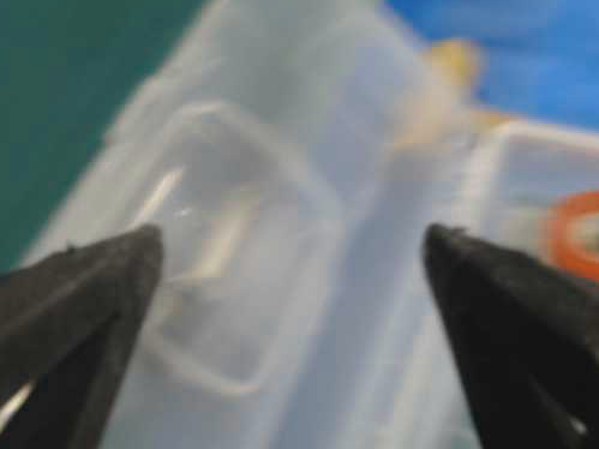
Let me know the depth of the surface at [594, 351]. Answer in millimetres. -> 93 millimetres
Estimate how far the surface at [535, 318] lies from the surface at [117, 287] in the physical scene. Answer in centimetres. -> 7.2 centimetres
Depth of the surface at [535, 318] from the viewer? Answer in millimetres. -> 106 millimetres
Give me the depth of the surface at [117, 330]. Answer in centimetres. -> 14.2 centimetres
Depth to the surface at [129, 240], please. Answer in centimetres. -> 14.6 centimetres
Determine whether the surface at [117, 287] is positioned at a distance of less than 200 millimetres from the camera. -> yes
